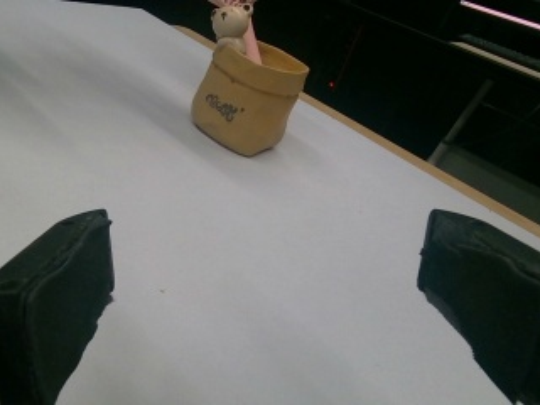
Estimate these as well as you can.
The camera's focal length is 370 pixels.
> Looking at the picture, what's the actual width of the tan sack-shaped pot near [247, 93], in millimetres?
I'd say 75 millimetres.
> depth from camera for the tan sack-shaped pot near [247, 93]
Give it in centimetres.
It's roughly 28 centimetres from the lens.
